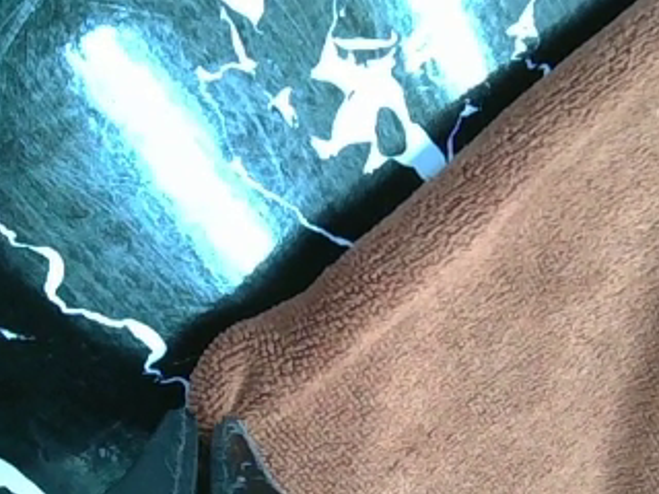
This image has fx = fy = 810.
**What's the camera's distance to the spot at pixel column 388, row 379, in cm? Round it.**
16 centimetres

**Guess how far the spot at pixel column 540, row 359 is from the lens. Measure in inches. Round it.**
7 inches

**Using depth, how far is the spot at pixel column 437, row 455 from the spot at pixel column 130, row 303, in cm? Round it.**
8 centimetres

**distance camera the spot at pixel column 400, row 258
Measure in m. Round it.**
0.15 metres

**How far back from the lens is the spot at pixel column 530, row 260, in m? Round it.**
0.17 metres

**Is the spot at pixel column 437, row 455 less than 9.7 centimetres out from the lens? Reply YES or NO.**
NO

